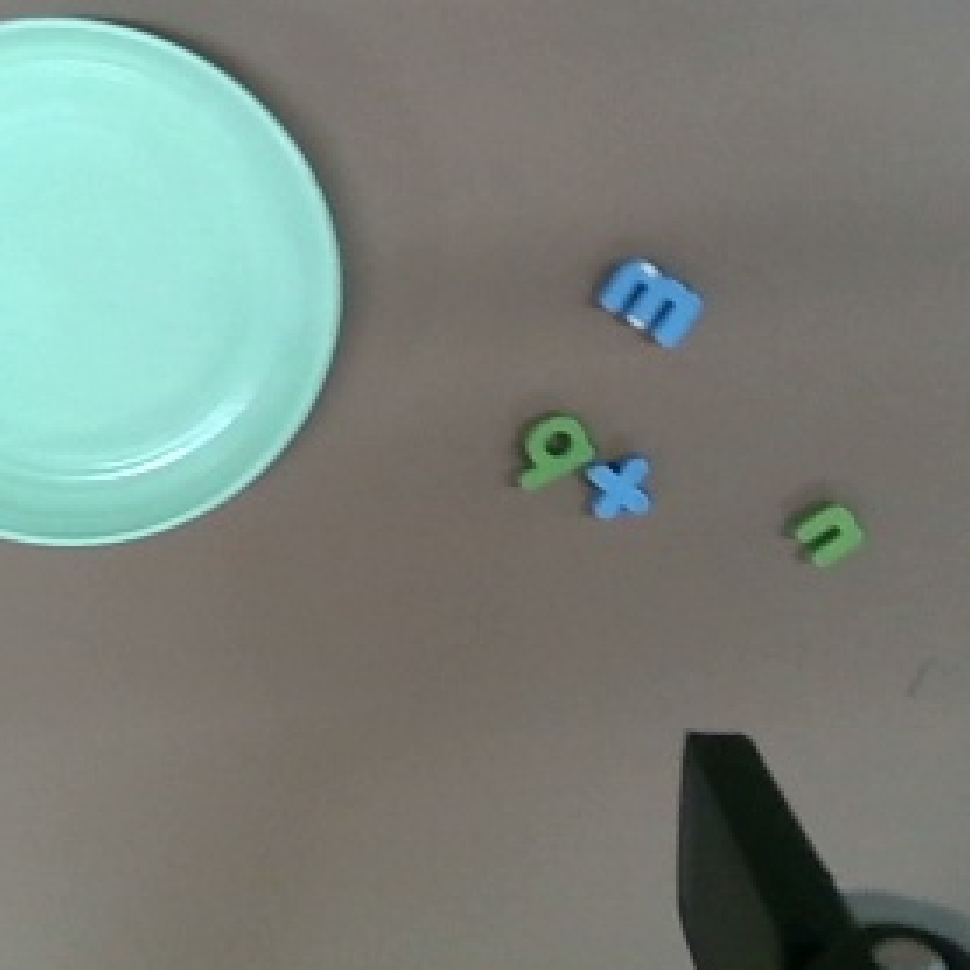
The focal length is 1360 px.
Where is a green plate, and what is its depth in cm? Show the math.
Location: (61, 246)
Edge pixels: (59, 19), (59, 544)
Apparent size = 544 - 19 = 525 px
Real size ≈ 20.0 cm
Depth = focal length · real size / apparent size = 1360 · 20.0 / 525 = 51.8 cm
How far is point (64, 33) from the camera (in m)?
0.474
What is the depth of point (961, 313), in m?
0.560
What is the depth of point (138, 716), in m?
0.572
